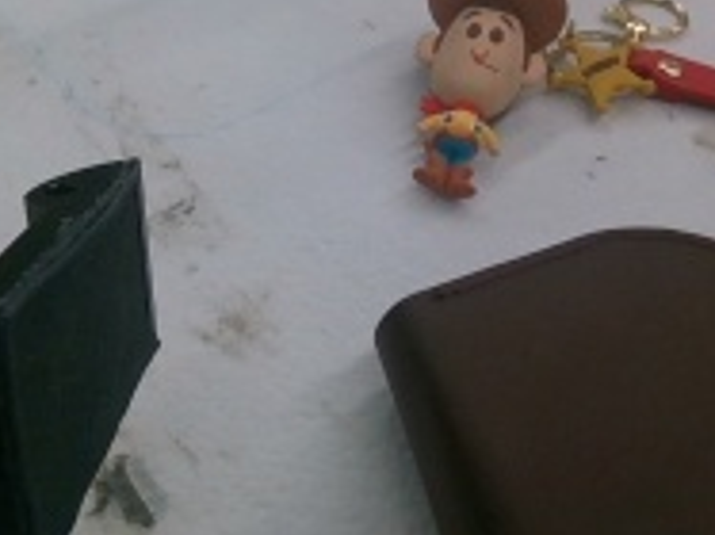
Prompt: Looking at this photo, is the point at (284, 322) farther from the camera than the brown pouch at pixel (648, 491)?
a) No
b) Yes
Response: b)

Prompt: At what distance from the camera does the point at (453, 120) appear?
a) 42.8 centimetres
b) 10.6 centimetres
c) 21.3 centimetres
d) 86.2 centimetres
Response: c)

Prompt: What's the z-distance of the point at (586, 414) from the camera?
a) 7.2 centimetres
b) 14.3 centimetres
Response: b)

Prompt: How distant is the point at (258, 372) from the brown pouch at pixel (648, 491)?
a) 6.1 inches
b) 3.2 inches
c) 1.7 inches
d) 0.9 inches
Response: b)

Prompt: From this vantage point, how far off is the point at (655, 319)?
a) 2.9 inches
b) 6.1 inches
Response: b)

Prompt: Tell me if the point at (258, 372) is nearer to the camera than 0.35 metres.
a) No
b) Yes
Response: b)

